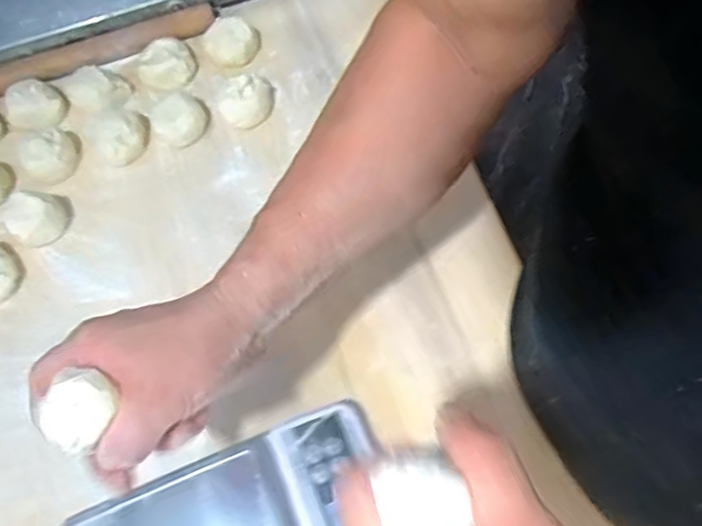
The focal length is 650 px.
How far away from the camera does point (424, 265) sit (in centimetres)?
52.7

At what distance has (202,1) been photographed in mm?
676

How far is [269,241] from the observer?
0.351 m

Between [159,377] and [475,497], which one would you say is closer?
[475,497]

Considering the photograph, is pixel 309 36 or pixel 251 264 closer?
pixel 251 264

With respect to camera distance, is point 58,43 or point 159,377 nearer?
point 159,377

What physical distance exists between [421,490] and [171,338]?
0.162m

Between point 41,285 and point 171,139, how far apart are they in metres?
0.176

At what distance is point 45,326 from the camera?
0.552 m

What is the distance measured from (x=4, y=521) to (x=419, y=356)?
1.098ft

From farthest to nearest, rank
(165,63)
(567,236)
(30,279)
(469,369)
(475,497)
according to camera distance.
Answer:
1. (165,63)
2. (30,279)
3. (469,369)
4. (567,236)
5. (475,497)

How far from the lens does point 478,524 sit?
0.213 metres

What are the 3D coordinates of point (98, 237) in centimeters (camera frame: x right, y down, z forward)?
(-22.4, -2.3, 57.6)

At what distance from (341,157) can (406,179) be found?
0.039 metres

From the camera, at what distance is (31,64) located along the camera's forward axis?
663 millimetres

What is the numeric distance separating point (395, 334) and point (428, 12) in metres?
0.260

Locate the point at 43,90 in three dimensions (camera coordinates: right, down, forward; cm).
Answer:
(-30.5, -17.2, 64.3)

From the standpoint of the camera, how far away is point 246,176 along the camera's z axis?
0.606 m

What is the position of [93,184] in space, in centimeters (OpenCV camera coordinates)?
(-24.0, -7.4, 60.5)

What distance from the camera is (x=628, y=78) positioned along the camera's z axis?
254mm

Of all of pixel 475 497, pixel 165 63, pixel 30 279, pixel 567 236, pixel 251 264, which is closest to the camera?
pixel 475 497

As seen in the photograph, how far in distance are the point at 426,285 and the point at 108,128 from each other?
33.9 cm

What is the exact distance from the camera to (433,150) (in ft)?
1.199
